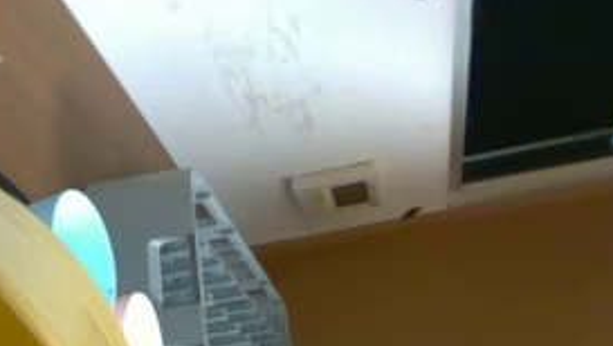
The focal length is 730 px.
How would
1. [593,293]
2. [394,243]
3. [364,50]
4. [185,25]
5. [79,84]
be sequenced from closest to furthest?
[79,84] < [185,25] < [364,50] < [593,293] < [394,243]

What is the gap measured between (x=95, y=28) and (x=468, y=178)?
66.6 centimetres

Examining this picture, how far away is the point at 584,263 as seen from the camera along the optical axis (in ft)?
3.859

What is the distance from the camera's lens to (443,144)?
1099 millimetres

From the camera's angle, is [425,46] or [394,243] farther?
[394,243]

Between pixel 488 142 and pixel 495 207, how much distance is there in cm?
18.1

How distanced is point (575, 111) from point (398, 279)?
1.169ft

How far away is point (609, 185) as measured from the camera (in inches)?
48.76

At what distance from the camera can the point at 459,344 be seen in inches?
44.72

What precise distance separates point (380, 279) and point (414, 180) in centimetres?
16.9

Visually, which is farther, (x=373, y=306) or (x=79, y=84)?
(x=373, y=306)

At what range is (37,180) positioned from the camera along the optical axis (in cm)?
55.5

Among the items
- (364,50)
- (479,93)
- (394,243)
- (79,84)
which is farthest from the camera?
(394,243)

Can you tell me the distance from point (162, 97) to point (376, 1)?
10.41 inches

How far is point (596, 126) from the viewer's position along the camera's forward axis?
1122 millimetres

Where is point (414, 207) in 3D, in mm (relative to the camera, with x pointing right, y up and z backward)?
(173, -61, -1281)

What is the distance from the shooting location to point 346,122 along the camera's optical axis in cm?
99.6

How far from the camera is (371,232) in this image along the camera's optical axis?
1275 millimetres

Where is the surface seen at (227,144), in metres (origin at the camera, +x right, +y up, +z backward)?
(-0.109, 0.037, -0.996)

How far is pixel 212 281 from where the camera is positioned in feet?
2.861

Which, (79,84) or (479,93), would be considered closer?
(79,84)

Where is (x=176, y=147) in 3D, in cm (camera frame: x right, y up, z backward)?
(-17.6, 3.5, -97.8)

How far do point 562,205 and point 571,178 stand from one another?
0.043 m
